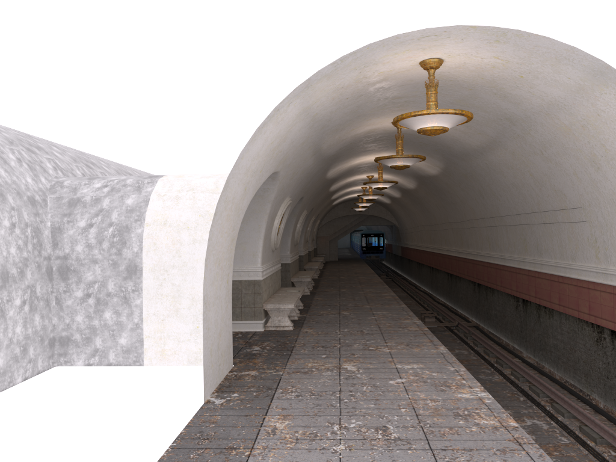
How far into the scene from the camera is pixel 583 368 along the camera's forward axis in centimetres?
926

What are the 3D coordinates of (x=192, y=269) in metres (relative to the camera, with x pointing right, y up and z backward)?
(-1.62, -0.55, -7.51)

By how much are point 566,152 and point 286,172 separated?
178 inches

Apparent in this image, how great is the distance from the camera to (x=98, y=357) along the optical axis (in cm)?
757

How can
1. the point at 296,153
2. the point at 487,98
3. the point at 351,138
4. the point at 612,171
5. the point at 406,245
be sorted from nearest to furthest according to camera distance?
the point at 612,171 → the point at 487,98 → the point at 296,153 → the point at 351,138 → the point at 406,245

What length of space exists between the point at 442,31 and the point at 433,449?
14.0ft

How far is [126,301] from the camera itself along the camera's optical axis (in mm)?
7552

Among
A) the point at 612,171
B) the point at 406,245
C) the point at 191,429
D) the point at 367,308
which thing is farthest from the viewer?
the point at 406,245

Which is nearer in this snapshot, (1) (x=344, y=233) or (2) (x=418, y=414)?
(2) (x=418, y=414)

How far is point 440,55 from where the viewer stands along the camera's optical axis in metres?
6.62

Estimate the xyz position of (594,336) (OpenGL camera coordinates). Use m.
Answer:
(4.75, -1.75, -8.87)

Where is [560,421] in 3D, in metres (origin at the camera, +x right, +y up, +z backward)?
(3.81, -2.87, -8.03)

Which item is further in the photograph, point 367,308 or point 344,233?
point 344,233

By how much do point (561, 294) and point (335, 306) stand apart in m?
5.39

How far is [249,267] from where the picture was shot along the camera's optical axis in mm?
10149

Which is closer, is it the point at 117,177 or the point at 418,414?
the point at 418,414

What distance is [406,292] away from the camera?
26.2 metres

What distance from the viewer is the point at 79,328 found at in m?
7.59

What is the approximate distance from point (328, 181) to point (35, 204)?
10402mm

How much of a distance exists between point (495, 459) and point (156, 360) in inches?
193

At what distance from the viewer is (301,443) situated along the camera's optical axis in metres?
4.64

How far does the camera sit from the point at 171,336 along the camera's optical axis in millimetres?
7511

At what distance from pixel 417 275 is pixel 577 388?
19.6 m
